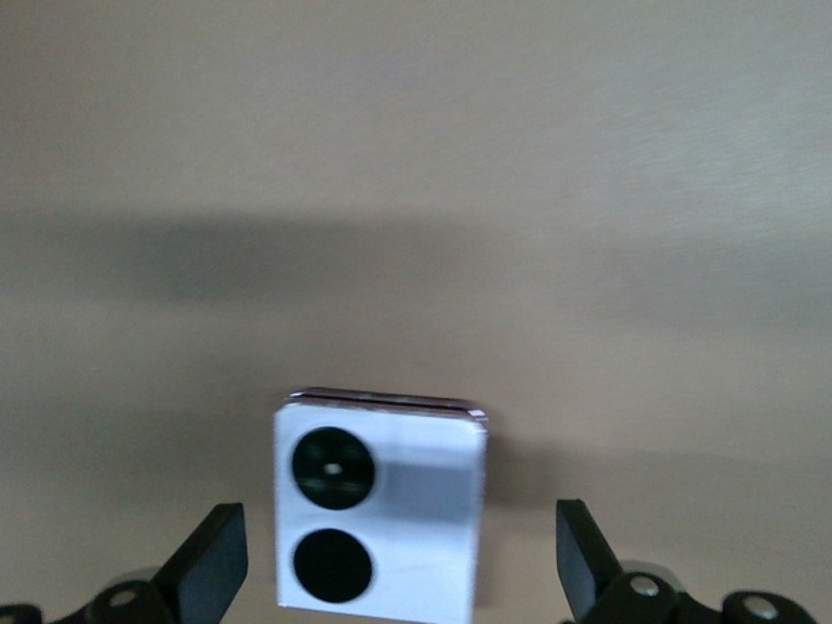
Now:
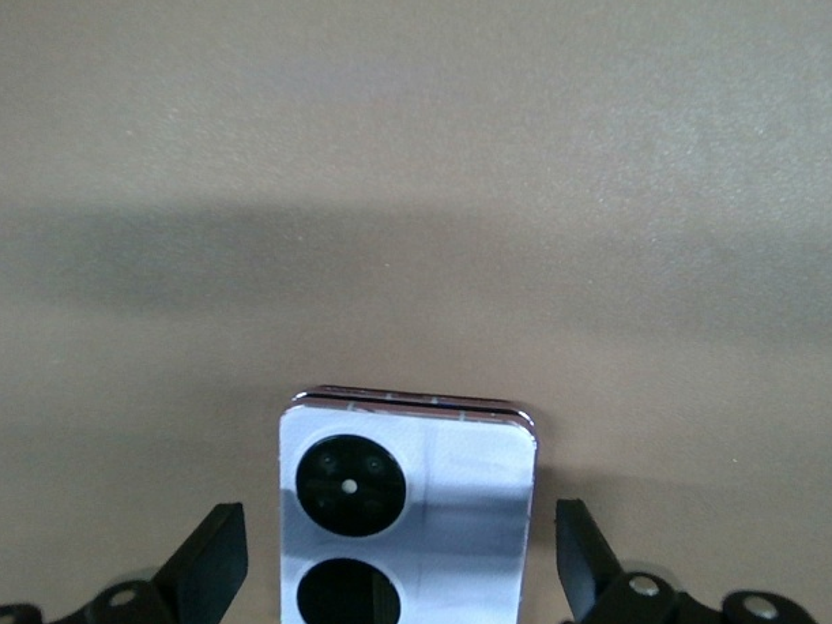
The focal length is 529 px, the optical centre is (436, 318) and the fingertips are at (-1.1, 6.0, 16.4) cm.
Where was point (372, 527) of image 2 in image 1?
[350, 503]
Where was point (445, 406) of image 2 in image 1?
[412, 404]
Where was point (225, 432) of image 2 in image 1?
[231, 425]
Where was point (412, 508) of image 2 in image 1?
[382, 486]
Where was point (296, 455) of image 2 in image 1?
[288, 444]
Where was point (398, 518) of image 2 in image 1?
[370, 494]
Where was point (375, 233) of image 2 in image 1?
[367, 242]
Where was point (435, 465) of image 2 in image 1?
[400, 451]
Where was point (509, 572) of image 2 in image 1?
[462, 539]
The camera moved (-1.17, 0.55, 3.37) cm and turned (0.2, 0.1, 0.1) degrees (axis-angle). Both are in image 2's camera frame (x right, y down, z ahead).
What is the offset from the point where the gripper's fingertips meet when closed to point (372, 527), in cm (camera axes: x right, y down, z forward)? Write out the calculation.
Same point in image 1: (350, 503)
Lens distortion: small
Corrected for the turn = (350, 503) rotated by (-0.2, -0.1, -0.1) degrees = (349, 505)
Shift in x = 349 - 372 = -23 px
Pixels from centre = 349 - 436 = -87 px
Depth = (focal length × move right - pixels from centre × move ahead) / shift = (529 × (-1.17) - (-87) × 3.37) / (-23) = (-618.93 - (-293.19)) / (-23) = -325.74 / (-23) = 14.2 cm
Right of the camera = (x - centre x) × depth / focal length = (372 - 436) × 14.2 / 529 = -1.7 cm
Down from the camera = (y - centre y) × depth / focal length = (527 - 318) × 14.2 / 529 = 5.6 cm
From the fingertips = (right, down, depth) - fingertips = (-1.7, 5.6, 14.2) - (-1.1, 6.0, 16.4) = (-0.6, -0.4, -2.2) cm
If I closed now, would that point be between the fingertips? yes
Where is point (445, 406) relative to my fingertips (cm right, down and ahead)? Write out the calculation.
Same point in image 1: (412, 404)
Lens distortion: small
Corrected for the turn = (412, 404) rotated by (-0.2, -0.1, -0.1) degrees = (411, 406)
Shift in x = 411 - 445 = -34 px
Pixels from centre = 411 - 436 = -25 px
Depth = (focal length × move right - pixels from centre × move ahead) / shift = (529 × (-1.17) - (-25) × 3.37) / (-34) = (-618.93 - (-84.25)) / (-34) = -534.68 / (-34) = 15.7 cm
Right of the camera = (x - centre x) × depth / focal length = (445 - 436) × 15.7 / 529 = 0.3 cm
Down from the camera = (y - centre y) × depth / focal length = (406 - 318) × 15.7 / 529 = 2.6 cm
From the fingertips = (right, down, depth) - fingertips = (0.3, 2.6, 15.7) - (-1.1, 6.0, 16.4) = (1.4, -3.4, -0.7) cm
If I closed now, would that point be between the fingertips? no
